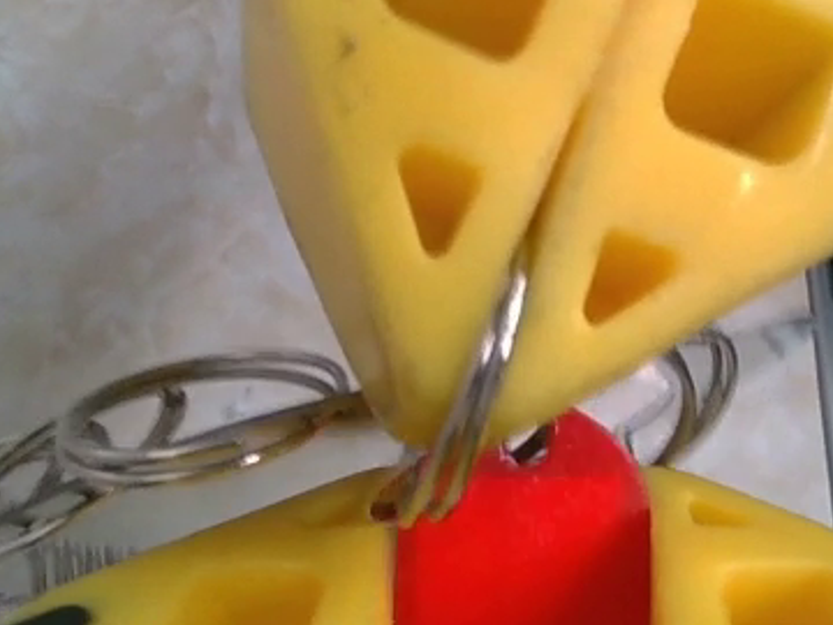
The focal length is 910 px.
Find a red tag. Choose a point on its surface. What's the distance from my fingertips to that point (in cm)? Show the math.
Where the fingertips would meet: pixel (519, 516), depth: about 9.4 cm
Red tag: pixel (524, 591), depth: about 7.3 cm
Ahead = object depth - fingertip depth = 7.3 - 9.4 = -2.1 cm
Right of the fingertips: about 0.0 cm
Down from the fingertips: about -0.1 cm
Straight-line distance = sqrt(ahead^2 + right^2 + down^2) = sqrt((-2.1)^2 + 0.0^2 + (-0.1)^2) = 2.1 cm
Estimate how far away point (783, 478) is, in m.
0.331
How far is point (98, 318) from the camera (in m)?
0.334
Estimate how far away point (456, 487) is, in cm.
6.3
